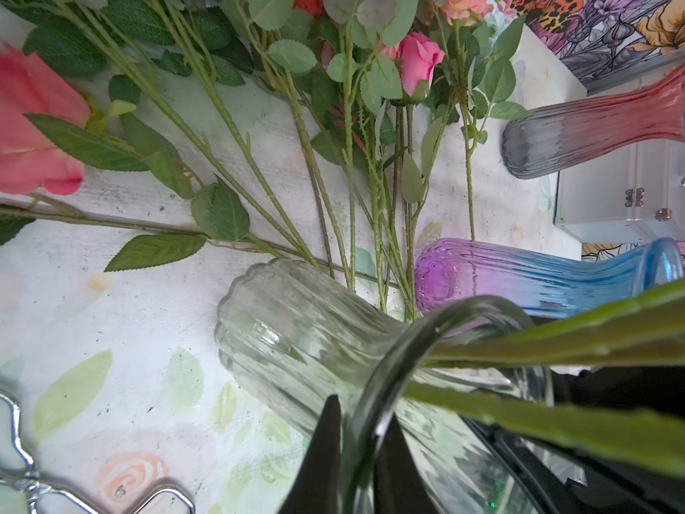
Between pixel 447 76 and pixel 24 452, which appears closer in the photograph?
pixel 24 452

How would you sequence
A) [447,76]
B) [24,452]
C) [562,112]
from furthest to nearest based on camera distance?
[562,112] > [447,76] > [24,452]

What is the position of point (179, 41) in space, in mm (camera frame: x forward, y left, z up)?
(210, 116, 144)

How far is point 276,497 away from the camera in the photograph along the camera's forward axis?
27.9cm

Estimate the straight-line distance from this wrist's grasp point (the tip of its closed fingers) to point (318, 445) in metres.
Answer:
0.027

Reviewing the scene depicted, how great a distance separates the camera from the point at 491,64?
32.5 cm

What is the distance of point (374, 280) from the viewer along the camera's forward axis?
0.330 m

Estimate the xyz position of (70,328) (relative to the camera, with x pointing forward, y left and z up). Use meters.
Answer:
(0.204, 0.179, -0.044)

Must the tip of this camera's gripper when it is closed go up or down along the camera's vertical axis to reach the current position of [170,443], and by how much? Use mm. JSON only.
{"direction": "down", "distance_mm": 86}

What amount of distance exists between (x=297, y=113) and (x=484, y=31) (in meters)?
0.275

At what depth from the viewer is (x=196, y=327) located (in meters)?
0.241

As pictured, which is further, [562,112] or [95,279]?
[562,112]

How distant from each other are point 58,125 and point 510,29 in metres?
0.456

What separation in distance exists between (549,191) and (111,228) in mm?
682

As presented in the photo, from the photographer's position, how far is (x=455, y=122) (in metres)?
0.397

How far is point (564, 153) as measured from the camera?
0.401 metres

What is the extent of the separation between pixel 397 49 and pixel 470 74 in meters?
0.120

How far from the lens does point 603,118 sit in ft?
1.156

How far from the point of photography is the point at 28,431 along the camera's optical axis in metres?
0.196

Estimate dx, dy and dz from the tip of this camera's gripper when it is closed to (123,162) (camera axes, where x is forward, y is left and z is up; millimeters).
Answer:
(93, 144, 104)

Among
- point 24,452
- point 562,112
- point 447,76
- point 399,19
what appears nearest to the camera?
point 24,452

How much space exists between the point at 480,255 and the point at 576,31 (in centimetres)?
57.9

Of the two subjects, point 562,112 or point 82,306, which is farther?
point 562,112

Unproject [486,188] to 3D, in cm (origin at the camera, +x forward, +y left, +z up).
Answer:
(44.5, -23.2, 10.3)

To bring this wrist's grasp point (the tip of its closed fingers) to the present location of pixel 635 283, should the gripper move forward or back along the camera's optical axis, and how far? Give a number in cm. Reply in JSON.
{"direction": "forward", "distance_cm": 7.7}

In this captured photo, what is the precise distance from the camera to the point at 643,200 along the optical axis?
1.484ft

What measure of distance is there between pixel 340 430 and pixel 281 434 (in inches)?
9.38
